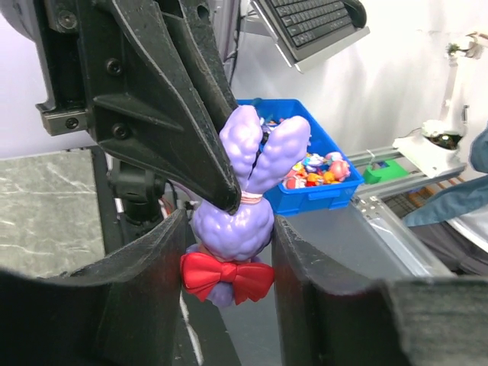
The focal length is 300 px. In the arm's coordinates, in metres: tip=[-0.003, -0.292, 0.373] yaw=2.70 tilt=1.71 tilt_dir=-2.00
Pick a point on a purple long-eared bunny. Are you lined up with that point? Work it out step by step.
Purple long-eared bunny: at (238, 236)
Where the gripper would land if lowered straight down: (231, 220)
Offset right in the image ≈ 0.002 m
Offset up in the image ≈ -0.023 m
Image right, in the arm's axes = (cos(yaw), sin(yaw)) = (cos(2.70), sin(2.70)) = (-0.904, 0.427)
Image up, in the arm's axes = (-sin(yaw), cos(yaw)) = (-0.427, -0.904)
Move = offset right · image right + offset up · image up = 0.002 · (-0.904, 0.427) + (-0.023) · (-0.427, -0.904) = (0.008, 0.022) m
Target = tip + move = (-0.003, -0.292) + (0.008, 0.022) = (0.005, -0.270) m
Length of the move = √(0.008² + 0.022²) = 0.023 m
Lined up (within 0.02 m)? 0.023 ≥ 0.02, so no
